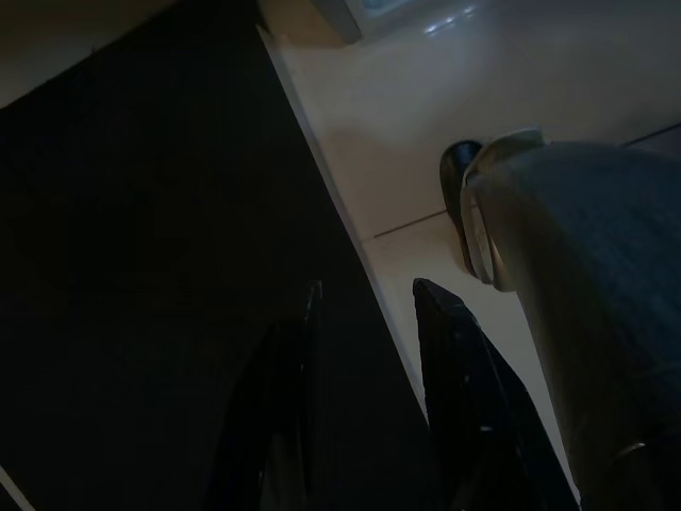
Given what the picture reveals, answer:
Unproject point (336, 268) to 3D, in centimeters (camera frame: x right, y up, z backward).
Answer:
(-1.1, -2.0, -61.1)

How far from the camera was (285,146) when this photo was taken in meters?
0.583

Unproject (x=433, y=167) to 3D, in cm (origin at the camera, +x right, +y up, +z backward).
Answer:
(11.7, 11.3, -56.9)

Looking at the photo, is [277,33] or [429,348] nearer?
[429,348]

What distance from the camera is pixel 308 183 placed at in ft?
1.941

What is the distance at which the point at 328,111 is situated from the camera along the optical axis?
22.35 inches

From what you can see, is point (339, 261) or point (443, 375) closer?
point (443, 375)

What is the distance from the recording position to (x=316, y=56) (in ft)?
1.807

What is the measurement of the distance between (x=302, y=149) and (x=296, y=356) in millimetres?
530

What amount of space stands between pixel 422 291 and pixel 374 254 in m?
0.508

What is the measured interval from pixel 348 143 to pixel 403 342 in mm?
288

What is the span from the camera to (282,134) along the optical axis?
0.580 m

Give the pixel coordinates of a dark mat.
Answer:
(127, 266)

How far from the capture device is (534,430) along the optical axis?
0.065 meters

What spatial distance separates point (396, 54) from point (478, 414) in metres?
0.546

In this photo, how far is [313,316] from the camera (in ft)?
0.294

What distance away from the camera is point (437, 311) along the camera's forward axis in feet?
0.286
